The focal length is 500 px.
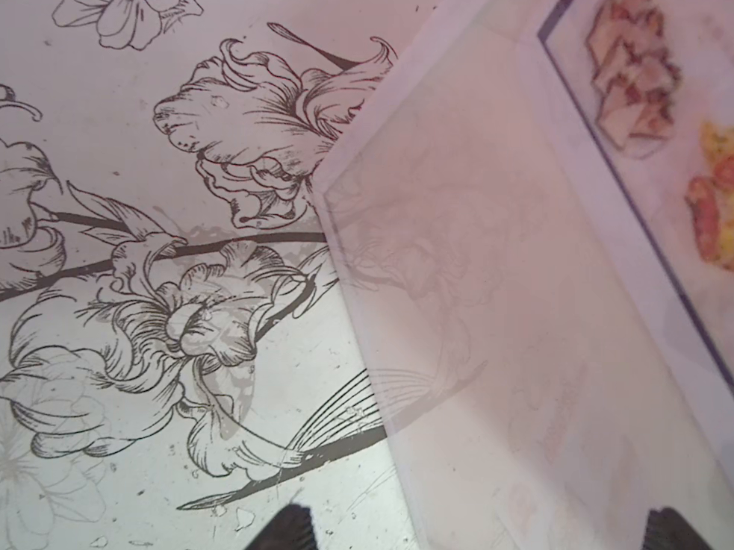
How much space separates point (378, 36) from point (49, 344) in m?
0.184

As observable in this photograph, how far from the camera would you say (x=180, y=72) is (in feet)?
0.788

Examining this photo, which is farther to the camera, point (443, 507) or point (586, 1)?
point (443, 507)

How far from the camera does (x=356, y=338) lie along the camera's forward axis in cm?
22.8

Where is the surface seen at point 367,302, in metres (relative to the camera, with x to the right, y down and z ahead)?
(0.002, 0.010, 0.208)

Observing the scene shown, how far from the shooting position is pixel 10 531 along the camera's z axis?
0.700ft

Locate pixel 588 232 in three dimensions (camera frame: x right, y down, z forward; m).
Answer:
(0.047, -0.008, 0.099)

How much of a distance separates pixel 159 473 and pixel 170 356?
1.63 inches

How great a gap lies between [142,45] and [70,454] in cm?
15.7

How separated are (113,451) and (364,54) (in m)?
0.190

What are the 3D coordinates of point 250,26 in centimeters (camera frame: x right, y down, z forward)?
(-5.0, -10.8, 24.6)

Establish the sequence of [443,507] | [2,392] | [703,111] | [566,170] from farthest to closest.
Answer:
[2,392] > [443,507] > [566,170] > [703,111]

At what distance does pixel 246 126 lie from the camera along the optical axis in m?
0.239

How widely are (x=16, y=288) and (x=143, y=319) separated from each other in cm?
4.4

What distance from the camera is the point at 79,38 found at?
0.238m

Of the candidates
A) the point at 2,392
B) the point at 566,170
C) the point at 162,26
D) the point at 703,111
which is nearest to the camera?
the point at 703,111

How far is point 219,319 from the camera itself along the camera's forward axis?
228 millimetres

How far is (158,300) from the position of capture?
0.227m

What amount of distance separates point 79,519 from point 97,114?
0.146 m

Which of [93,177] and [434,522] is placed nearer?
[434,522]

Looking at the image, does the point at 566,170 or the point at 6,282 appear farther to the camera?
the point at 6,282

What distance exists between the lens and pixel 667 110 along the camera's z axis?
7.7 centimetres

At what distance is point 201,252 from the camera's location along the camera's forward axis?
23.1cm
